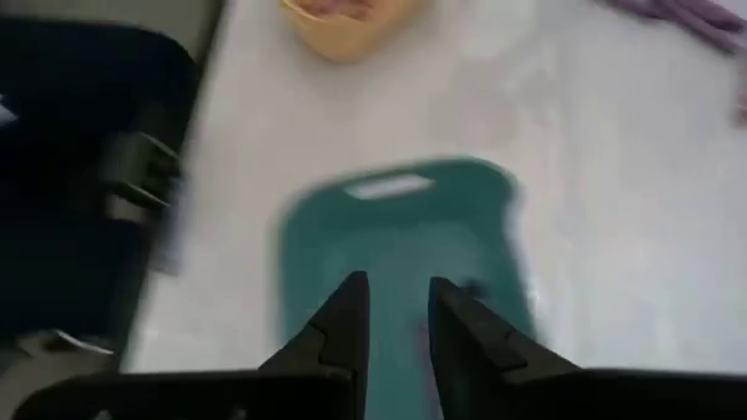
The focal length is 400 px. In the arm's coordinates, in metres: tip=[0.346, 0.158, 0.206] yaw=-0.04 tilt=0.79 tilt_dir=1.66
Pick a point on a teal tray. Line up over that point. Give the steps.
Teal tray: pixel (405, 223)
Where the gripper would land: (407, 362)
Offset right in the image ≈ 0.002 m
Offset up in the image ≈ 0.095 m
Image right, in the arm's axes = (cos(yaw), sin(yaw)) = (cos(-0.04), sin(-0.04)) = (0.999, -0.040)
Image up, in the arm's axes = (-sin(yaw), cos(yaw)) = (0.040, 0.999)
Move = offset right × image right + offset up × image up = 0.002 × (0.999, -0.040) + 0.095 × (0.040, 0.999) = (0.006, 0.095) m
Goal = tip + move = (0.346, 0.158) + (0.006, 0.095) = (0.352, 0.253) m
Distance to move = √(0.006² + 0.095²) = 0.095 m
Lined up already (within 0.02 m)? 0.095 ≥ 0.02, so no
